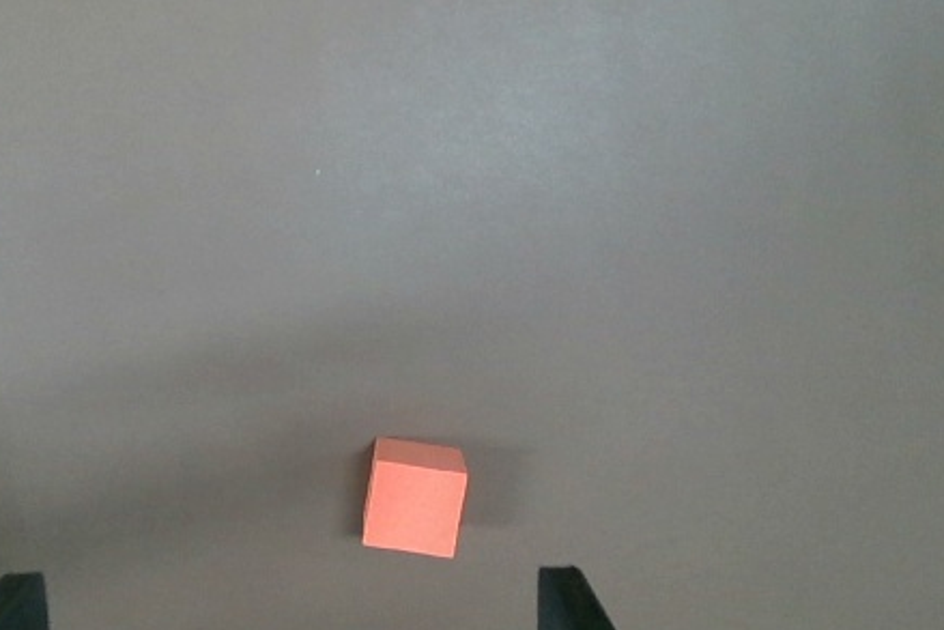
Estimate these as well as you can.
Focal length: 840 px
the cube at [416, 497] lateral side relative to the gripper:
right
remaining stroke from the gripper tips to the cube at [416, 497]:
14.7 in
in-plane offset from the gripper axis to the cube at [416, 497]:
right by 2.2 in, then down by 5.1 in
